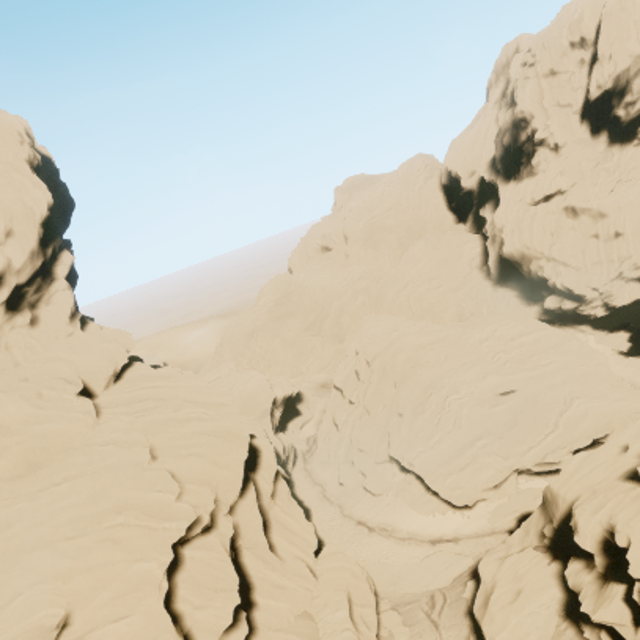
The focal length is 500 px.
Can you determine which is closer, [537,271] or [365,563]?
[365,563]

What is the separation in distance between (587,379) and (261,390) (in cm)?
3304

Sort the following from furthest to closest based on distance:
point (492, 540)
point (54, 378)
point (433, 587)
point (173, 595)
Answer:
point (492, 540) > point (433, 587) > point (54, 378) > point (173, 595)

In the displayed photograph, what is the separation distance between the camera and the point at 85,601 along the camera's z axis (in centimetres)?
2197

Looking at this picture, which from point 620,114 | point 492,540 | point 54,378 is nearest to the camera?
point 54,378

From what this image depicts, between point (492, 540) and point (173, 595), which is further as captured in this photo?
point (492, 540)

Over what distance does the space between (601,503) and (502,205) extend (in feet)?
188

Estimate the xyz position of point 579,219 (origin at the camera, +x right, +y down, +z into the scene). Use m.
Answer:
(32.62, -12.75, 64.26)

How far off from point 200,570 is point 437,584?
20016 millimetres

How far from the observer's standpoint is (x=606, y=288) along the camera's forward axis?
211ft

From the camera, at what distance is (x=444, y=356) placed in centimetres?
5301

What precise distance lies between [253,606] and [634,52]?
67678 millimetres

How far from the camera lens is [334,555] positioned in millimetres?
34868

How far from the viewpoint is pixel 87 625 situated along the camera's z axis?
2147 centimetres

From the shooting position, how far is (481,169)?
8017cm

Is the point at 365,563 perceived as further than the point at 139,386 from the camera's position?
Yes

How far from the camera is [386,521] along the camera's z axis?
4506 centimetres

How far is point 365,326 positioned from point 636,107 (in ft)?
142

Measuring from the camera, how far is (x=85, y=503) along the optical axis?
25.1 meters

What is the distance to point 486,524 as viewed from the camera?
42043mm

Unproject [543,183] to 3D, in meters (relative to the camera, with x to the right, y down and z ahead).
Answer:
(29.44, -18.15, 67.09)

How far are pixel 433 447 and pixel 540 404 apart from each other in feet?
34.2

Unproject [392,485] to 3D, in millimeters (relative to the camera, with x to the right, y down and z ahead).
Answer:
(6660, 15335, 47619)
